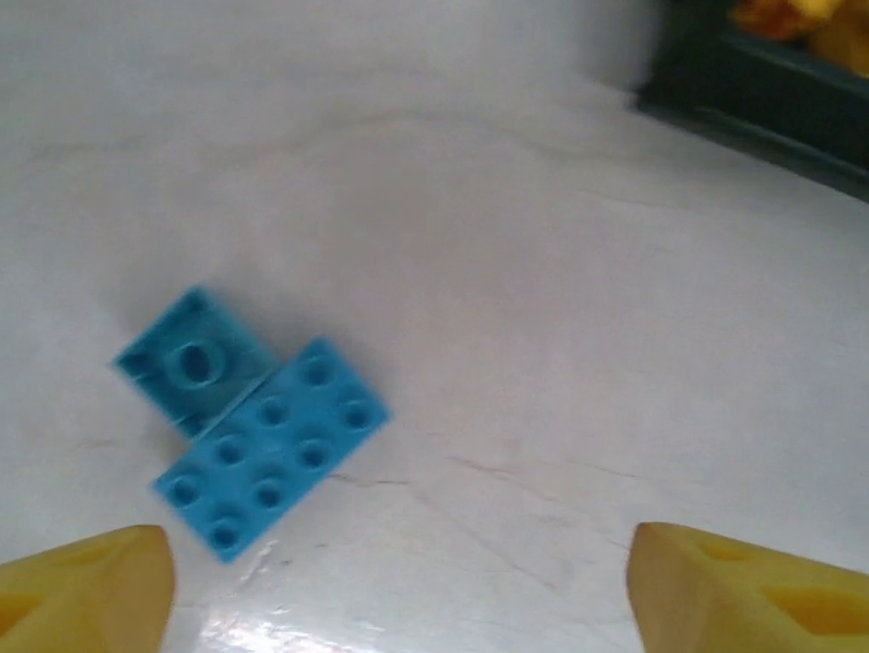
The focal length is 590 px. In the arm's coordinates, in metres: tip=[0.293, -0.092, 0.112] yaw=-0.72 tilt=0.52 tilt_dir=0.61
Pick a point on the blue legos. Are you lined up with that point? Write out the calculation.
Blue legos: at (256, 425)
Going straight down, the gripper lands at: (355, 461)
Offset right in the image ≈ -0.030 m
Offset up in the image ≈ 0.014 m
Image right, in the arm's axes = (cos(yaw), sin(yaw)) = (cos(-0.72), sin(-0.72)) = (0.752, -0.659)
Image up, in the arm's axes = (-sin(yaw), cos(yaw)) = (0.659, 0.752)
Move = offset right × image right + offset up × image up = -0.030 × (0.752, -0.659) + 0.014 × (0.659, 0.752) = (-0.013, 0.030) m
Goal = tip + move = (0.293, -0.092) + (-0.013, 0.030) = (0.280, -0.062) m
Distance to move = √((-0.013)² + 0.030²) = 0.033 m
Lined up (within 0.02 m)? 0.033 ≥ 0.02, so no
